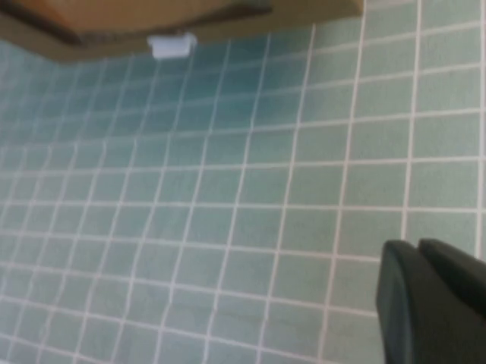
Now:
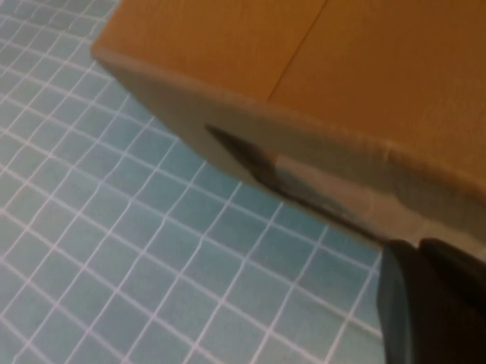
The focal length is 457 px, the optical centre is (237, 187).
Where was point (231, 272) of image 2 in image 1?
[128, 148]
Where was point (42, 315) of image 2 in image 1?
[13, 249]
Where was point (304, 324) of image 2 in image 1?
[183, 152]
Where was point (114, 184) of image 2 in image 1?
[31, 139]
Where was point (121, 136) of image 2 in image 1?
[24, 105]
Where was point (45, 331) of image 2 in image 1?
[19, 257]
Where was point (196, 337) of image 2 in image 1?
[118, 201]
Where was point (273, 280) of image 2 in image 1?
[156, 137]
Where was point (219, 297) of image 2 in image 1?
[125, 168]
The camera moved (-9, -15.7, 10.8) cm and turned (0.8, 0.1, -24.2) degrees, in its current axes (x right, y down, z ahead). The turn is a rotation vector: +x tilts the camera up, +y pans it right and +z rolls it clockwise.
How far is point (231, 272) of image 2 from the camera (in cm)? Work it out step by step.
Match in image 1: (128, 148)
Lens distortion: small
With the camera's turn undone = (128, 148) rotated by (-0.8, -0.1, 24.2) degrees = (152, 113)
Parallax in y = 113 − 272 = -159 px
Pixels from centre = 113 − 187 = -74 px
Depth = (focal length × move down − pixels from centre × move ahead) / parallax = (457 × (-15.7) − (-74) × 10.8) / (-159) = (-7174.9 − (-799.2)) / (-159) = -6375.7 / (-159) = 40.1 cm
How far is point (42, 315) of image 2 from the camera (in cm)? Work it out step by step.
Match in image 1: (13, 249)
Lens distortion: small
With the camera's turn undone = (13, 249) rotated by (-0.8, -0.1, 24.2) degrees = (5, 158)
Parallax in y = 158 − 315 = -157 px
Pixels from centre = 158 − 187 = -29 px
Depth = (focal length × move down − pixels from centre × move ahead) / parallax = (457 × (-15.7) − (-29) × 10.8) / (-157) = (-7174.9 − (-313.2)) / (-157) = -6861.7 / (-157) = 43.7 cm
